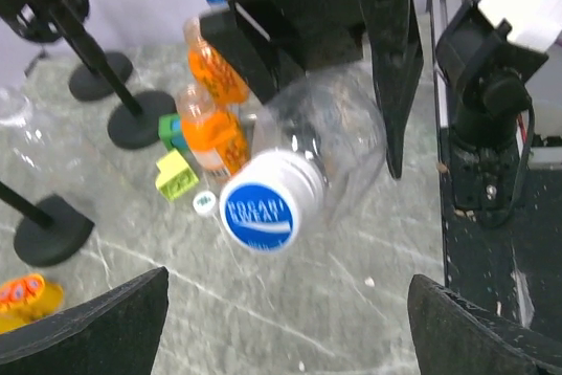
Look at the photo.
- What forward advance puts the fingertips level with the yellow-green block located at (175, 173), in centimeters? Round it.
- 29 centimeters forward.
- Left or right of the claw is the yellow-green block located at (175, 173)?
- It's left for the yellow-green block located at (175, 173).
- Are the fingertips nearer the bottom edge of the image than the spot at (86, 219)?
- Yes.
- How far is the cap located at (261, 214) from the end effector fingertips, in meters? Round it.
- It's 0.03 meters.
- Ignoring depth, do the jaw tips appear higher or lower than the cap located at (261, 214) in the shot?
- The jaw tips are lower in the shot.
